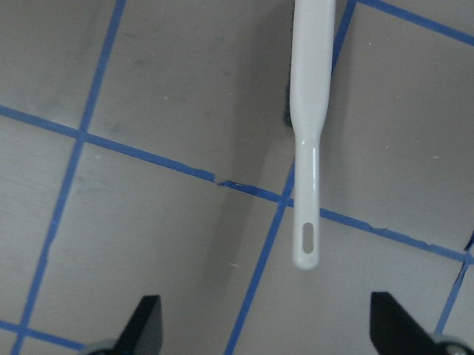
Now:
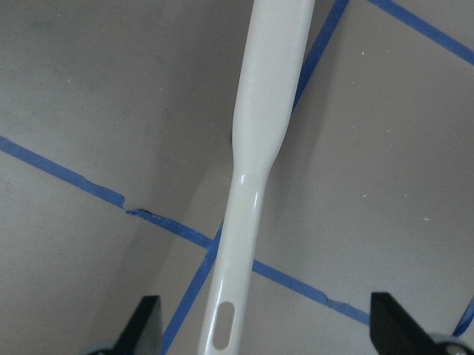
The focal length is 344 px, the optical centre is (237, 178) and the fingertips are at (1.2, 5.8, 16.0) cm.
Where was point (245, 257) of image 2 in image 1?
[314, 195]
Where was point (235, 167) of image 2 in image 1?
[296, 136]
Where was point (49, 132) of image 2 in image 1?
[157, 136]
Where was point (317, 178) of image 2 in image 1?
[350, 138]
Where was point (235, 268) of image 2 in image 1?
[309, 202]
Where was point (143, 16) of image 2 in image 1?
[210, 45]
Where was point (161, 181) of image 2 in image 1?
[238, 159]
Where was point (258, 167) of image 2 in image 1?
[313, 132]
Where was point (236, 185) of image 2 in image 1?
[299, 148]
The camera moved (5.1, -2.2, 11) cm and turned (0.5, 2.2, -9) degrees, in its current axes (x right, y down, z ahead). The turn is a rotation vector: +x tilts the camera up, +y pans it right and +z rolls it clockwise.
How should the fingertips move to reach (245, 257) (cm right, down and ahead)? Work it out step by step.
Match in image 1: (314, 195)
Lens distortion: small
Corrected for the turn = (314, 195) rotated by (-0.5, -2.2, 9) degrees = (297, 209)
Parallax in x = 297 - 245 = 52 px
Pixels from centre = 297 - 237 = 60 px
Depth = (focal length * move right - pixels from centre * move ahead) / parallax = (344 * 5.1 - 60 * 11) / 52 = (1754.4 - 660) / 52 = 1094.4 / 52 = 21.0 cm
Right of the camera = (x - centre x) * depth / focal length = (245 - 237) * 21.0 / 344 = 0.5 cm
Down from the camera = (y - centre y) * depth / focal length = (257 - 178) * 21.0 / 344 = 4.8 cm
Offset = (right, down, depth) - fingertips = (0.5, 4.8, 21.0) - (1.2, 5.8, 16.0) = (-0.7, -1.0, 5.0) cm
Between the fingers? no
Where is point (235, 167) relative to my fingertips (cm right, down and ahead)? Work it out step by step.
Match in image 1: (296, 136)
Lens distortion: small
Corrected for the turn = (296, 136) rotated by (-0.5, -2.2, 9) degrees = (288, 148)
Parallax in x = 288 - 235 = 53 px
Pixels from centre = 288 - 237 = 51 px
Depth = (focal length * move right - pixels from centre * move ahead) / parallax = (344 * 5.1 - 51 * 11) / 53 = (1754.4 - 561) / 53 = 1193.4 / 53 = 22.5 cm
Right of the camera = (x - centre x) * depth / focal length = (235 - 237) * 22.5 / 344 = -0.1 cm
Down from the camera = (y - centre y) * depth / focal length = (167 - 178) * 22.5 / 344 = -0.7 cm
Offset = (right, down, depth) - fingertips = (-0.1, -0.7, 22.5) - (1.2, 5.8, 16.0) = (-1.3, -6.5, 6.5) cm
Between the fingers? no
